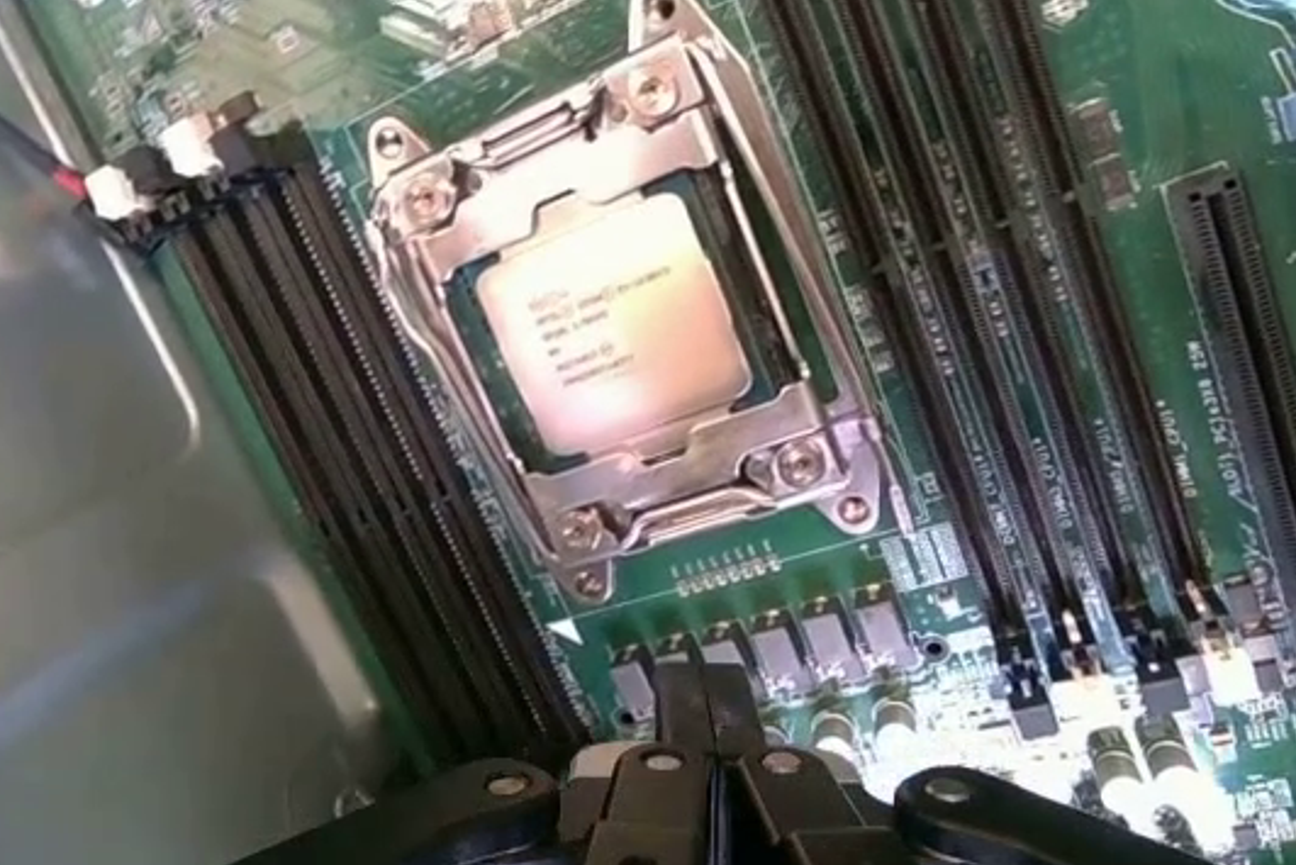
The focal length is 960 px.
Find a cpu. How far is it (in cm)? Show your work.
Position in the image: (624, 335)
Edges: (568, 224), (662, 435)
Apparent span = √((662 − 568)² + (435 − 224)²) = 231 px
Actual span ≈ 4.2 cm
Depth = focal length × actual span ÷ apparent span = 960 × 4.2 ÷ 231 = 17.5 cm
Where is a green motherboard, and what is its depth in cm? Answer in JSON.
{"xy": [1019, 154], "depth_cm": 15.1}
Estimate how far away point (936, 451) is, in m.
0.168
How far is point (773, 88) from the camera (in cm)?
15.9
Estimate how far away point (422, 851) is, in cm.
9.3
